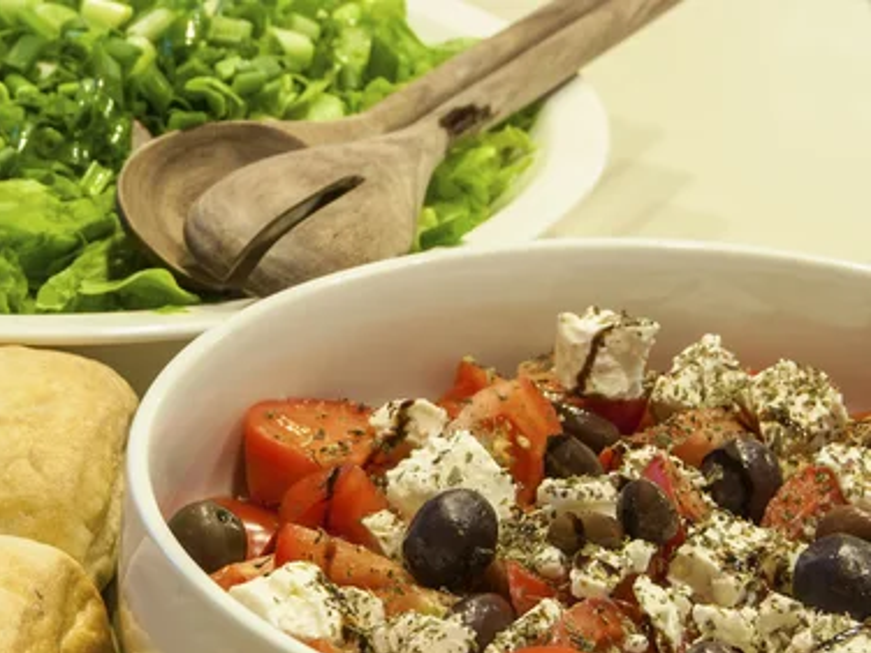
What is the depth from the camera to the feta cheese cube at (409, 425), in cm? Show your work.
Opposite edges: (371, 413), (445, 428)
True size across the line of sight ≈ 2.0 cm
Size in the image = √((445 − 371)² + (428 − 413)²) = 76 px
Focal length ≈ 3050 px
Depth = focal length × true size ÷ size in the image = 3050 × 2.0 ÷ 76 = 80.3 cm
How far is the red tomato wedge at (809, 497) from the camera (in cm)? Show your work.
Opposite edges: (766, 527), (829, 469)
True size across the line of sight ≈ 2.2 cm
Size in the image = √((829 − 766)² + (527 − 469)²) = 86 px
Depth = focal length × true size ÷ size in the image = 3050 × 2.2 ÷ 86 = 78.0 cm
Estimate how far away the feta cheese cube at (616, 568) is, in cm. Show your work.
Opposite edges: (568, 573), (650, 565)
True size across the line of sight ≈ 2.0 cm
Size in the image = √((650 − 568)² + (573 − 565)²) = 82 px
Depth = focal length × true size ÷ size in the image = 3050 × 2.0 ÷ 82 = 74.4 cm
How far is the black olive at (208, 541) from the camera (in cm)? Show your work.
Opposite edges: (189, 504), (234, 563)
True size across the line of sight ≈ 1.9 cm
Size in the image = √((234 − 189)² + (563 − 504)²) = 74 px
Depth = focal length × true size ÷ size in the image = 3050 × 1.9 ÷ 74 = 78.3 cm
